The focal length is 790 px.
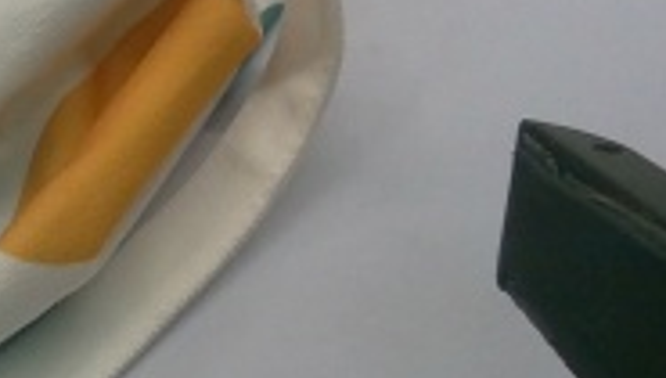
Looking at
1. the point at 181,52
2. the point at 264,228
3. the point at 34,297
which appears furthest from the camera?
the point at 264,228

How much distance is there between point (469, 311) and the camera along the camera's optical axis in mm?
186

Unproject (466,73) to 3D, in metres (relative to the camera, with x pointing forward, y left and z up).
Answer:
(0.221, -0.035, 0.031)

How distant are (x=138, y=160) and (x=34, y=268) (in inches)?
1.22

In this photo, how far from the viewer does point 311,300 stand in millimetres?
185

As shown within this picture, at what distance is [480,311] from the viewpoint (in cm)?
18.6

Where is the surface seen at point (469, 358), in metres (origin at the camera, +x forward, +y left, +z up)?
(0.180, -0.028, -0.036)

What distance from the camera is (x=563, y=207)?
0.296 feet

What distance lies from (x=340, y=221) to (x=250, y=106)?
0.117 ft

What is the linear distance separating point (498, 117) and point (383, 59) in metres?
0.03

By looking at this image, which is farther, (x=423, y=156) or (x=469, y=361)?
(x=423, y=156)

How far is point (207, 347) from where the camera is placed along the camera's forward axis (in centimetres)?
17.8

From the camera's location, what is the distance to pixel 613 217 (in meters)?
0.08

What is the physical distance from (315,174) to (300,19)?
42 mm

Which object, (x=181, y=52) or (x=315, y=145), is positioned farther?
(x=315, y=145)

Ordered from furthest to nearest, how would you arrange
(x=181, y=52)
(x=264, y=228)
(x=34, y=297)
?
(x=264, y=228) > (x=181, y=52) > (x=34, y=297)

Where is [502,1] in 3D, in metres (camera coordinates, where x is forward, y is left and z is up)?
(0.236, -0.047, 0.054)

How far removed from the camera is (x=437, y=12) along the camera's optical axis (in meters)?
0.23

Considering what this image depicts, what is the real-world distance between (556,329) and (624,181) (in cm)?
1.8

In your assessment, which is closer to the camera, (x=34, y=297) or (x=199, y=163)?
(x=34, y=297)

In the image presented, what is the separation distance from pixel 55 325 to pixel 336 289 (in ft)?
0.21

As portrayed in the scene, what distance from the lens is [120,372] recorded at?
17.0 centimetres

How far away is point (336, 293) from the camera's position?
186mm
